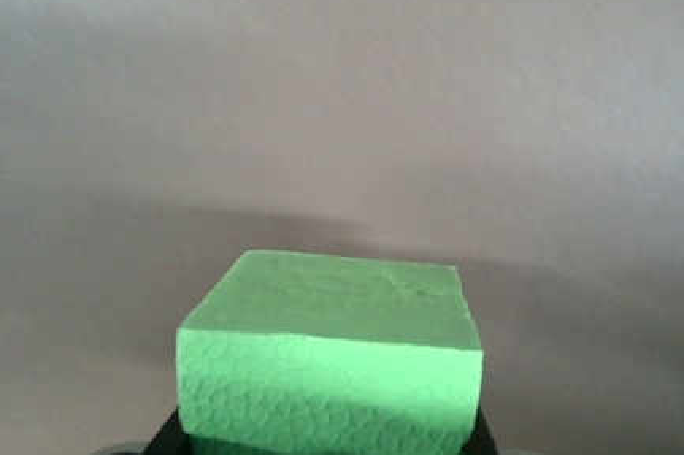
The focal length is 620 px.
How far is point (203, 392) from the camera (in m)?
0.12
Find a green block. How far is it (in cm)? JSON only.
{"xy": [329, 371], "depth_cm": 12.1}
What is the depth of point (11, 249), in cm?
23.3
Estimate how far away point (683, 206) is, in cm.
23.5
